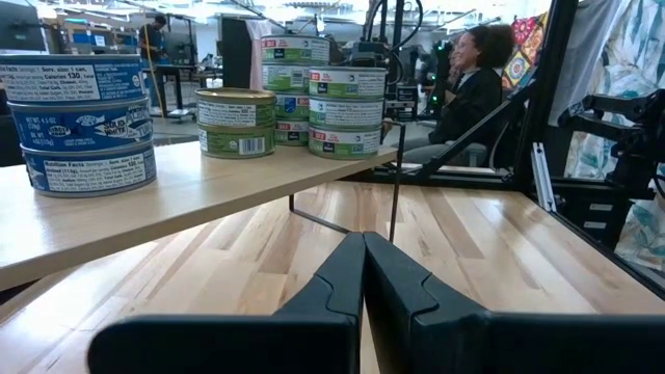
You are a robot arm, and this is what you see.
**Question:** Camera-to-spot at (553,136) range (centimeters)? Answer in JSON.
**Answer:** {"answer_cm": 346.4}

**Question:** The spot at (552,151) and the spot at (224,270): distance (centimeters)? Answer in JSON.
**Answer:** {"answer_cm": 389.9}

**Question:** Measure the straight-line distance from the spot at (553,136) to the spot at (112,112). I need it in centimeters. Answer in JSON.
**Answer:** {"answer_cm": 406.9}

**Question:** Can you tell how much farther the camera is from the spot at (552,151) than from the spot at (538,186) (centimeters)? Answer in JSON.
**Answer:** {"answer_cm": 277.4}

